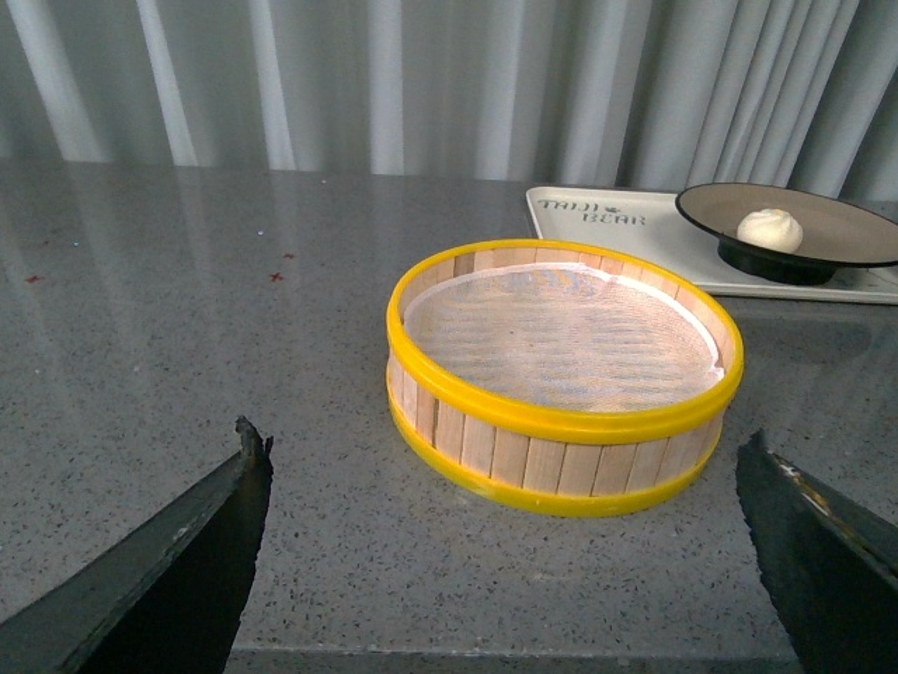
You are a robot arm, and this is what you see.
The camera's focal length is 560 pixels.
Q1. Looking at the image, is the round yellow-rimmed wooden steamer basket at 525,455 situated on the gripper's left or right?
A1. right

Q2. how much further forward from the gripper tips to the round yellow-rimmed wooden steamer basket at 525,455
Answer in centimeters.
A2. roughly 13.8 centimeters

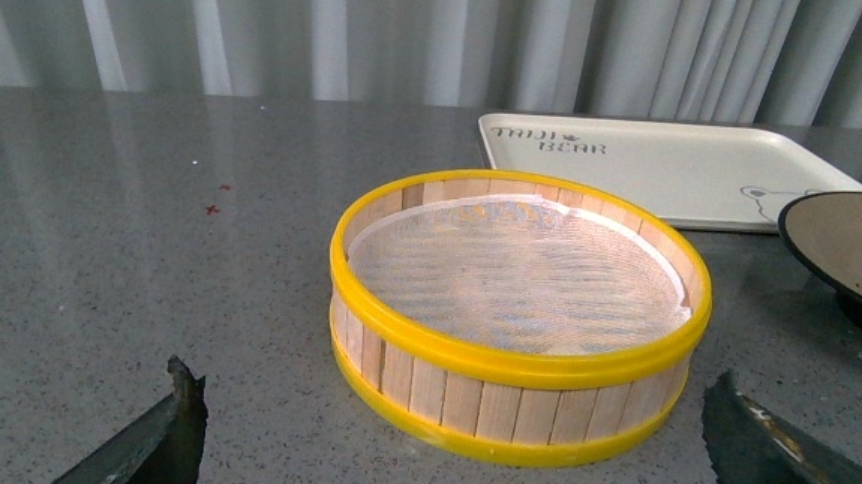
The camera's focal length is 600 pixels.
Q3. Looking at the image, is the round yellow-rimmed wooden steamer basket at 483,402 situated on the gripper's left or right?
A3. right

Q4. how much further forward from the gripper tips to the round yellow-rimmed wooden steamer basket at 483,402
Answer in centimeters.
A4. roughly 13.6 centimeters

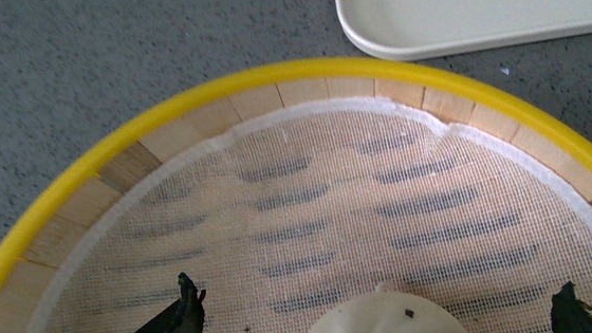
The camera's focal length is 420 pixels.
Q5. Looking at the image, is the round yellow-rimmed wooden steamer basket at 110,172 situated on the gripper's left or right?
A5. left

Q6. how much further forward from the gripper tips to the round yellow-rimmed wooden steamer basket at 110,172
Answer in centimeters.
A6. roughly 5.6 centimeters

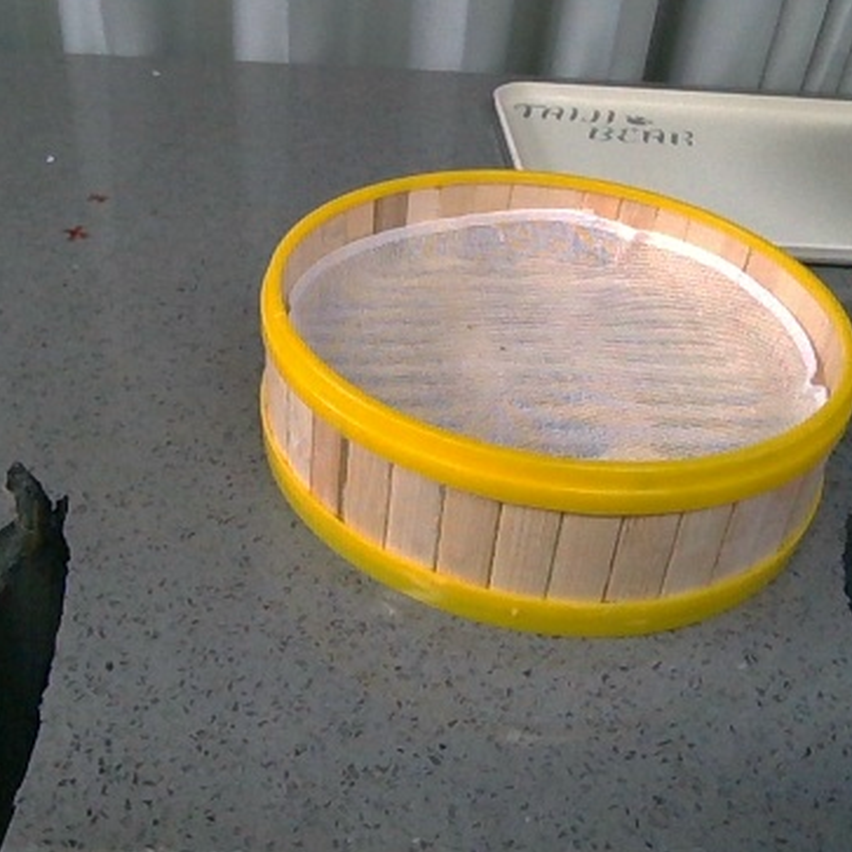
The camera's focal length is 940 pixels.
Q7. Looking at the image, is the round yellow-rimmed wooden steamer basket at 501,536 situated on the gripper's left or right?
A7. right

Q8. how much further forward from the gripper tips to the round yellow-rimmed wooden steamer basket at 501,536
Answer in centimeters.
A8. roughly 13.6 centimeters

